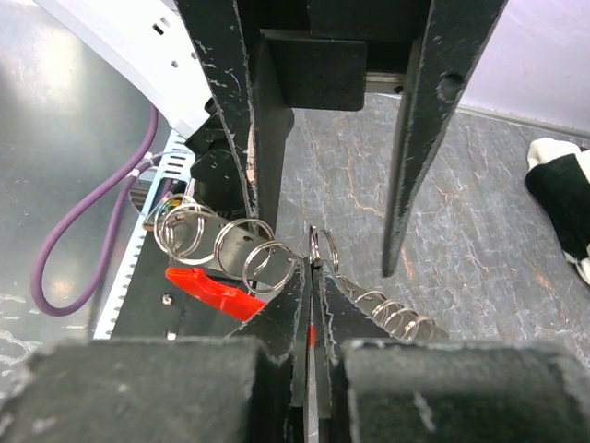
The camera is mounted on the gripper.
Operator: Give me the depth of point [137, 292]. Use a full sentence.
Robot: Along the camera's viewing axis, point [137, 292] is 37.7 centimetres out.
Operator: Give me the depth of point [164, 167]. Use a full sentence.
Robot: Along the camera's viewing axis, point [164, 167] is 45.9 centimetres out.
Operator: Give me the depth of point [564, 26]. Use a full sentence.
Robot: Along the camera's viewing axis, point [564, 26] is 54.4 centimetres out.
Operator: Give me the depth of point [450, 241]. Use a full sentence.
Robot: Along the camera's viewing axis, point [450, 241] is 46.5 centimetres out.
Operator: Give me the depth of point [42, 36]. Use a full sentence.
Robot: Along the camera's viewing axis, point [42, 36] is 53.3 centimetres out.
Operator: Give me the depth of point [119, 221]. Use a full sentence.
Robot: Along the camera's viewing axis, point [119, 221] is 41.4 centimetres out.
